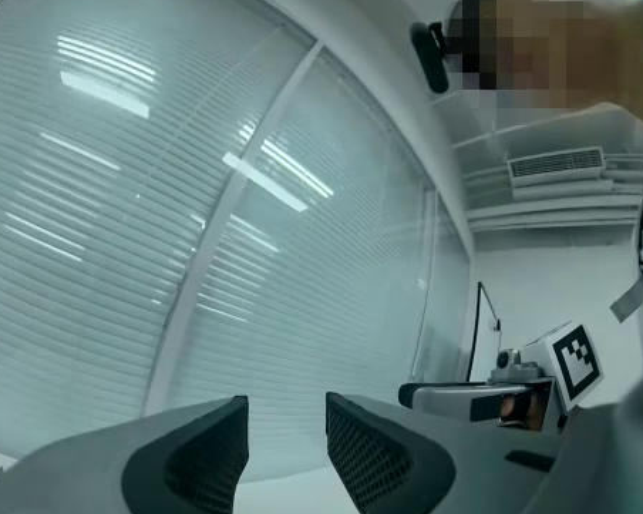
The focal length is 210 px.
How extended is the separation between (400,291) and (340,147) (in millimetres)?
620

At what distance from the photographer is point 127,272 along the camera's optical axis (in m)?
0.286

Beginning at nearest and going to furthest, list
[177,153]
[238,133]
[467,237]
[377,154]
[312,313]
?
[177,153], [238,133], [312,313], [377,154], [467,237]

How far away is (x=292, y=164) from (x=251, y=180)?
147mm

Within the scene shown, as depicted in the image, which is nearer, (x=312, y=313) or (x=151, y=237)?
(x=151, y=237)

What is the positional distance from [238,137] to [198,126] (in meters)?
0.098

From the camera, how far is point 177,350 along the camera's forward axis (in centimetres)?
30.8

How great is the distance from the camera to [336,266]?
66.4 centimetres

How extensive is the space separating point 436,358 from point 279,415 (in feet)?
3.902

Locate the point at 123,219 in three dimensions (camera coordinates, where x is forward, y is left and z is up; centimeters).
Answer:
(28.8, 35.0, 8.1)

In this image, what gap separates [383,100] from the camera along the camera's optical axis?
3.333 ft

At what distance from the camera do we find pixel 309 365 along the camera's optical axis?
559mm

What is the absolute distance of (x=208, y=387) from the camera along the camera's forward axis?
0.365 meters

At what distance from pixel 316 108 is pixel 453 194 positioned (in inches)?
58.35

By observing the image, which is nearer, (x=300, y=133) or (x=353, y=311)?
(x=300, y=133)

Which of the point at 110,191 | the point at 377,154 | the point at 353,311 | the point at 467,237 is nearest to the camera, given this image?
the point at 110,191

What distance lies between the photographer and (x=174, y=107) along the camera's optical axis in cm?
36.7

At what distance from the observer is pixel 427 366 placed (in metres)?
1.152

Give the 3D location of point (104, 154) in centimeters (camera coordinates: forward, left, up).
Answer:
(26.6, 38.8, 21.5)

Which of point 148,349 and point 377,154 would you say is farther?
point 377,154

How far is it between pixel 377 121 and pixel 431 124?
0.919m

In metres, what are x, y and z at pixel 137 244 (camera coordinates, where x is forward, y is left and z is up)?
(0.304, 0.329, 0.035)

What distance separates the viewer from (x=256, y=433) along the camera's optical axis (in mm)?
424
